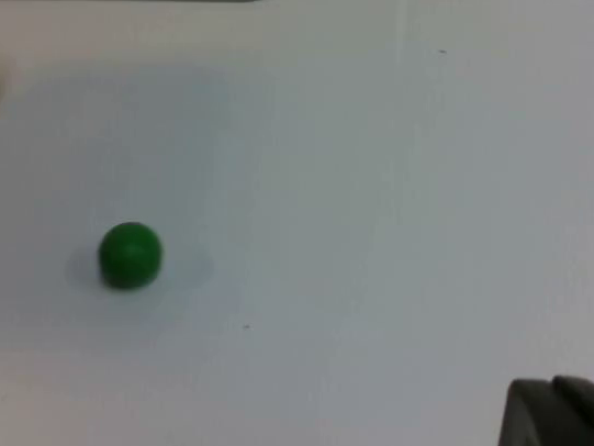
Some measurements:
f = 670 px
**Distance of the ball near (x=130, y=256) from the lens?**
0.448 meters

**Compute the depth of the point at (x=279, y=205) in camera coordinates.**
0.528 meters

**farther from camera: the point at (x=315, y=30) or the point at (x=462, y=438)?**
The point at (x=315, y=30)

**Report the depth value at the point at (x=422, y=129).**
0.589 meters

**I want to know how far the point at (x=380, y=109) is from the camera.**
0.608 meters

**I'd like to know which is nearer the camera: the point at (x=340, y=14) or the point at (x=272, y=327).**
The point at (x=272, y=327)

